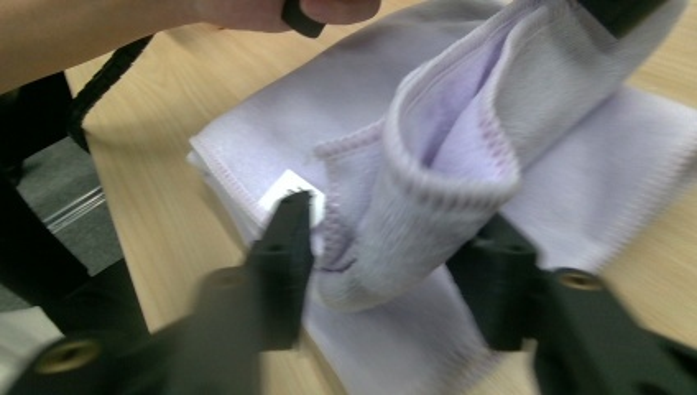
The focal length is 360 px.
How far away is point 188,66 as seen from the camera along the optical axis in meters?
0.310

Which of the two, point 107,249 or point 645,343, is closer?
point 645,343

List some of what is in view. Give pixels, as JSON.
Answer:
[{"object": "white label", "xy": [288, 188]}, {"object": "towel", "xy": [428, 173]}]

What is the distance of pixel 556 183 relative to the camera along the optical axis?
0.470 ft

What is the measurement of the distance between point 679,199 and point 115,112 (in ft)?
1.195

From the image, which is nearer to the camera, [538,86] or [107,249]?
[538,86]

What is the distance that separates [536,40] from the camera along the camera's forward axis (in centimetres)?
9.8

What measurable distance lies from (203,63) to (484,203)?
0.309m

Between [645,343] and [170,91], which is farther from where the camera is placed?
[170,91]

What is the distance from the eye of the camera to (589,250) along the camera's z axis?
128 mm

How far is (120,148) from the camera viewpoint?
25.6cm

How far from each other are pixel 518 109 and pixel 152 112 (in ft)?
0.882

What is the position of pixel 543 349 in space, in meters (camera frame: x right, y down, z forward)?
(0.034, 0.027, 0.063)

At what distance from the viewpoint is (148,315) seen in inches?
6.72

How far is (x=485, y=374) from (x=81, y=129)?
32.1cm

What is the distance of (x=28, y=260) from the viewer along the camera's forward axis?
1.228 feet

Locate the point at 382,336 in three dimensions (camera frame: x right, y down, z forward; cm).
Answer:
(1.1, 4.3, 11.1)

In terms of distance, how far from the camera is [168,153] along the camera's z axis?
0.242 meters
